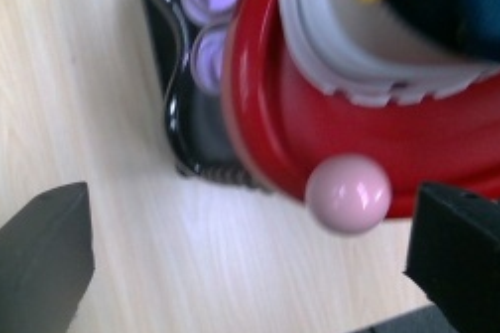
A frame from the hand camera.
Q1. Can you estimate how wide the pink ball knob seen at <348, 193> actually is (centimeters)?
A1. 3.0

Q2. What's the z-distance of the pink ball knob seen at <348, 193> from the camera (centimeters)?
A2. 15.6

